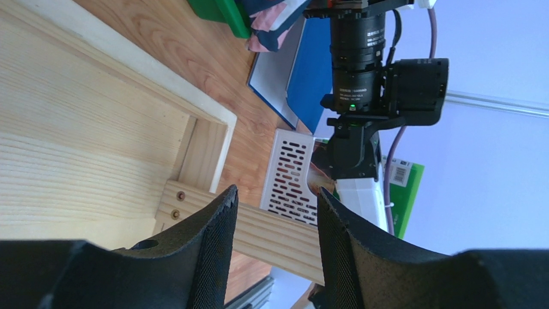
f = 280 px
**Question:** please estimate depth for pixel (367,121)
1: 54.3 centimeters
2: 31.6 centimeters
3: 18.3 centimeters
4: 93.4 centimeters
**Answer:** 2

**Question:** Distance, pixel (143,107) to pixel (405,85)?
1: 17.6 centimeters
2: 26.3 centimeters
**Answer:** 2

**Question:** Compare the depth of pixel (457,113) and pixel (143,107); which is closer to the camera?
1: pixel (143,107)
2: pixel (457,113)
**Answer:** 1

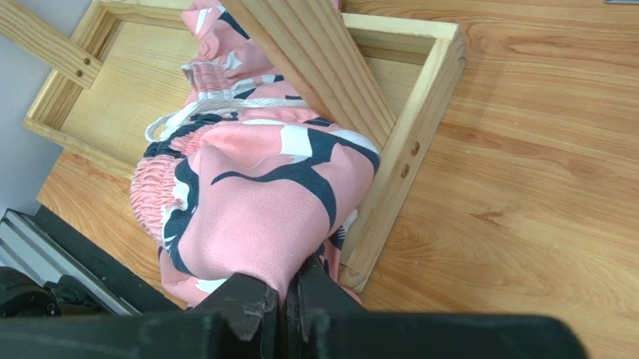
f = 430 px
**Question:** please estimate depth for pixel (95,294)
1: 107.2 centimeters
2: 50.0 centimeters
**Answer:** 2

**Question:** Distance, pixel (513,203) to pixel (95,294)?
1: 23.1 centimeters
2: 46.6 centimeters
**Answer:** 2

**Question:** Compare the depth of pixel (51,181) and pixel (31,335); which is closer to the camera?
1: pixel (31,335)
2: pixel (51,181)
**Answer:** 1

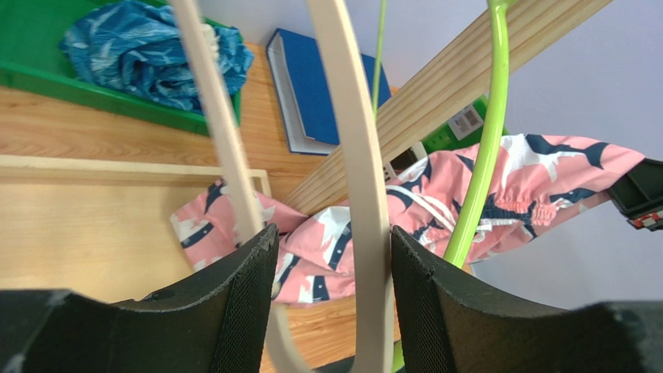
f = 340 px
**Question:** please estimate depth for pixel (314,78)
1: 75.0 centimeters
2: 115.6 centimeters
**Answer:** 1

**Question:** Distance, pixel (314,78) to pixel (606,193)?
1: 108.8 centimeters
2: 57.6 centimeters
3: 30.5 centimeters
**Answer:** 2

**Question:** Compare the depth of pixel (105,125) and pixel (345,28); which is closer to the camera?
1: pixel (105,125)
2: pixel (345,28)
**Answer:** 2

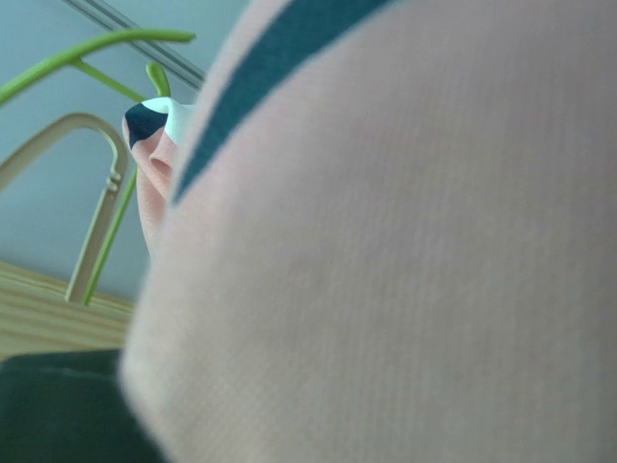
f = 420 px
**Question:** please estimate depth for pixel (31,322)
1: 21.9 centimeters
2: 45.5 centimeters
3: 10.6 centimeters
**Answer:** 1

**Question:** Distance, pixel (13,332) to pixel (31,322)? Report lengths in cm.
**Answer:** 0.9 centimeters

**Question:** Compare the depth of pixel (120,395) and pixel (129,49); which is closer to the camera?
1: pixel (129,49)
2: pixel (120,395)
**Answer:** 2

